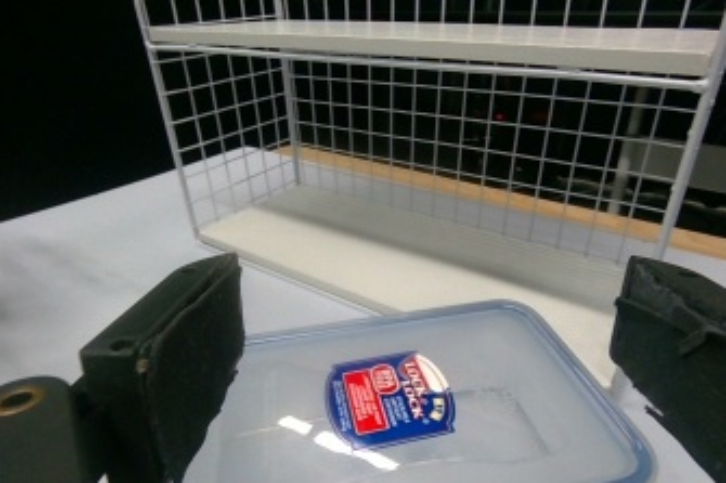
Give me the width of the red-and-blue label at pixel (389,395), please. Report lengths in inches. about 2.2 inches
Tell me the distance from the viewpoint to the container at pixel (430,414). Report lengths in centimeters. about 20.0 centimeters
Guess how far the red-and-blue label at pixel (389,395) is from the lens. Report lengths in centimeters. about 20.8 centimeters
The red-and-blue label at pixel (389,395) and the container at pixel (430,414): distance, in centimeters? about 2.0 centimeters
